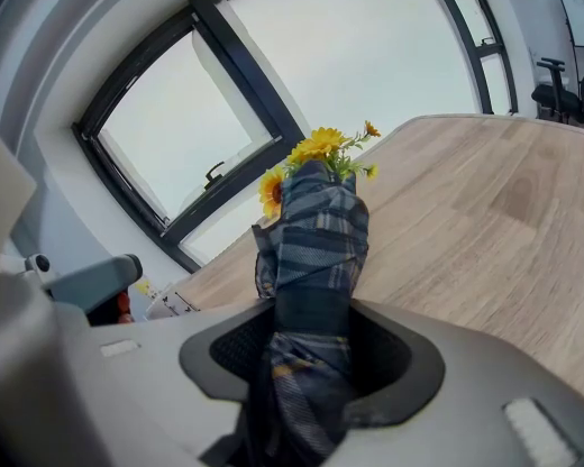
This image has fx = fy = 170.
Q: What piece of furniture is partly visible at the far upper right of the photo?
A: A black office chair
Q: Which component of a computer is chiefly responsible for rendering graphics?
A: The graphics processing unit (GPU)
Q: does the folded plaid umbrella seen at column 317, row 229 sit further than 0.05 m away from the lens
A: Yes.
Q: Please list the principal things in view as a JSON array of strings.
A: ["folded plaid fabric item", "yellow flowers", "wood-grain tabletop", "windows", "office chair", "gripper"]
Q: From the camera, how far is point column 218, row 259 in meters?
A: Around 0.602 m.
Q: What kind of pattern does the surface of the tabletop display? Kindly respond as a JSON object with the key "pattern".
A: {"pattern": "wood grain"}
